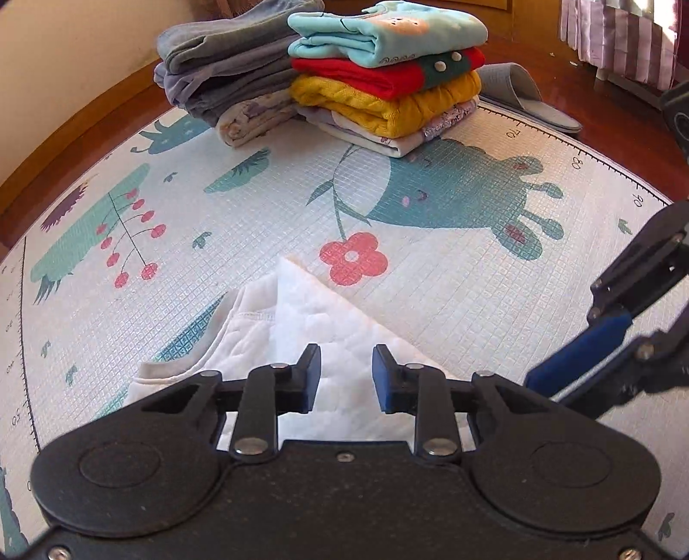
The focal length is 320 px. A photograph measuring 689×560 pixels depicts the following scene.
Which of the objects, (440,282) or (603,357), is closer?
(603,357)

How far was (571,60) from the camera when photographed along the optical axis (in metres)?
0.630

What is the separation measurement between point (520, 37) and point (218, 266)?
1.122 m

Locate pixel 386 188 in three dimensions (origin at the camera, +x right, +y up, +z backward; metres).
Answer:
(0.043, 0.093, -0.329)

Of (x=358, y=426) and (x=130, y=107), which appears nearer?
(x=358, y=426)

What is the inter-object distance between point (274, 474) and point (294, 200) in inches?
12.38

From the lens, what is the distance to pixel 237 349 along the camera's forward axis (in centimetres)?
22.3

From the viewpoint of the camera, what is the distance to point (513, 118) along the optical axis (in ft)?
1.294

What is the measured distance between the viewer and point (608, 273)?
11.6 centimetres

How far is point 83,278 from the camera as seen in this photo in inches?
12.99

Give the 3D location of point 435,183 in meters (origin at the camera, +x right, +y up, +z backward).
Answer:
(0.095, 0.100, -0.325)

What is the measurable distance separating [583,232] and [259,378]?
0.327 metres

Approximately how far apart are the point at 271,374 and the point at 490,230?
25.3cm

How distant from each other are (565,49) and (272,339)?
1.121 metres

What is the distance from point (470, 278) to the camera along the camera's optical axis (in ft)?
0.827

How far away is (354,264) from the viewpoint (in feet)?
0.909

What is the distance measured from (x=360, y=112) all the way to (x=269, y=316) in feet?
0.889

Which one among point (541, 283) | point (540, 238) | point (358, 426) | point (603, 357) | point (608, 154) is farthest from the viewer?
point (608, 154)

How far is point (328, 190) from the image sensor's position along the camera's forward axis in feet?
1.118

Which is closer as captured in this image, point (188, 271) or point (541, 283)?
point (541, 283)

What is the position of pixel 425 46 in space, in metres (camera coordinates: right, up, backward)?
(0.081, 0.238, -0.261)

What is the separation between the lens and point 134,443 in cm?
5.1

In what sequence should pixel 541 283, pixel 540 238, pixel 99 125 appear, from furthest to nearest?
pixel 99 125
pixel 540 238
pixel 541 283
